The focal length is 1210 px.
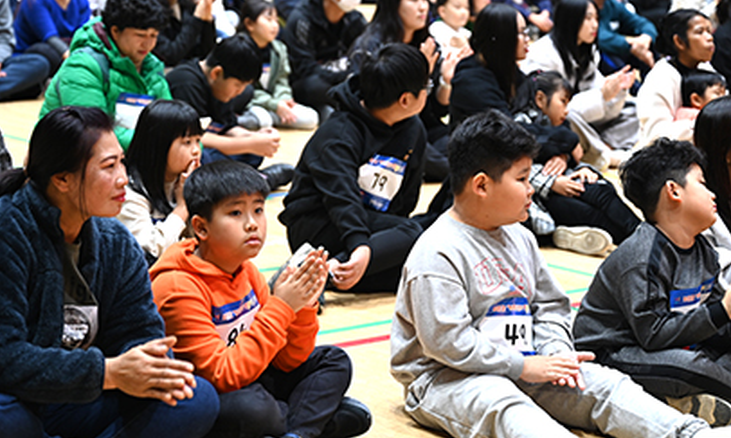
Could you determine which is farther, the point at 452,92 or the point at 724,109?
the point at 452,92

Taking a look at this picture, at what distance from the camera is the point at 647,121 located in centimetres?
656

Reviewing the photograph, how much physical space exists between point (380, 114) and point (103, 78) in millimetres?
1392

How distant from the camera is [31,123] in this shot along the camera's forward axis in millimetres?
7910

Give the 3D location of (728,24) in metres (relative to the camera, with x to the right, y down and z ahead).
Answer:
(2.50, -1.34, 8.38)

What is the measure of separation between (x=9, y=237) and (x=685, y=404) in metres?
1.95

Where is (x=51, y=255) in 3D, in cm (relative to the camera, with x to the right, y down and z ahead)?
(-71, 8, 276)

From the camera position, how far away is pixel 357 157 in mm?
4800

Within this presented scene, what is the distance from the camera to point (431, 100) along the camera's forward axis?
6911 millimetres

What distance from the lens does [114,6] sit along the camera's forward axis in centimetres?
542

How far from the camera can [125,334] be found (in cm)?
290

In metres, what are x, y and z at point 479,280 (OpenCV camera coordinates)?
(0.32, 0.17, 3.38)

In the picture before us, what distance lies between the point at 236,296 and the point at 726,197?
1858 mm

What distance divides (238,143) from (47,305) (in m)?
2.75

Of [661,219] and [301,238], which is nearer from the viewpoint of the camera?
[661,219]

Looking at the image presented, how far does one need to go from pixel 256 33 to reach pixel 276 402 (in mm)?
4653

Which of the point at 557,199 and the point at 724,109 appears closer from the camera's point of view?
the point at 724,109

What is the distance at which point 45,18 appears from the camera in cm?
888

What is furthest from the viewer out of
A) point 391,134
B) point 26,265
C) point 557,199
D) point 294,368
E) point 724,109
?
point 557,199

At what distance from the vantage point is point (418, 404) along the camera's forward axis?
3464 mm

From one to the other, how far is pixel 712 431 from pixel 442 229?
35.9 inches

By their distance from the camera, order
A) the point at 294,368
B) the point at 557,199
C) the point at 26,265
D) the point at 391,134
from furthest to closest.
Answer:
the point at 557,199 > the point at 391,134 > the point at 294,368 > the point at 26,265

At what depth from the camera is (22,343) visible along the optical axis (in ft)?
8.74
